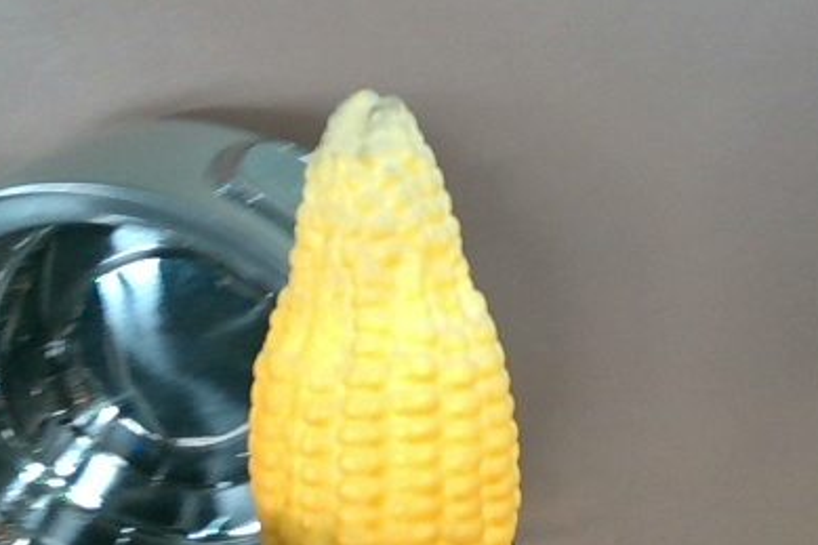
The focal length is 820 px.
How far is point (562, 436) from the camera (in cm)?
45.0
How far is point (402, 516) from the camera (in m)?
0.115
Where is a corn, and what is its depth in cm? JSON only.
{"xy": [383, 424], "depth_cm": 11.3}
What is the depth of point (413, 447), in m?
0.114
